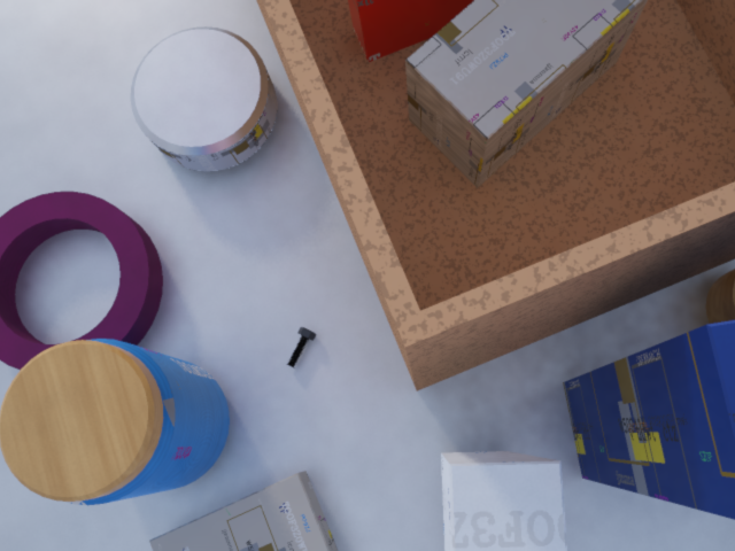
[INFO] camera depth of the bolt near (301,343) (inches): 17.3
[INFO] distance the can near (204,99) to the bolt near (301,343) (inches): 6.2
[INFO] depth at pixel (595,141) (inches): 17.9
[INFO] sensor-to-can near (204,99) distance (inches): 17.6
[INFO] pixel (486,288) camera depth (inches): 8.7
